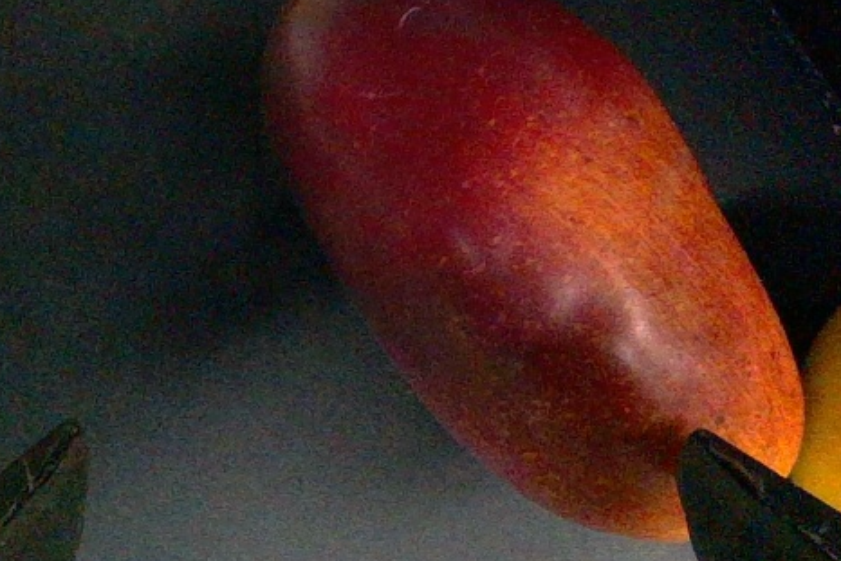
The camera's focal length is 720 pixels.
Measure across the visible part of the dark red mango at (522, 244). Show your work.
Real span ≈ 5.6 cm
Edge pixels: (375, 335), (684, 145)
Span in pixels = √((684 − 375)² + (335 − 145)²) = 363 px
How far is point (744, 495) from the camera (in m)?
0.09
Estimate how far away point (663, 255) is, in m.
0.10
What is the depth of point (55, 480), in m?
0.09
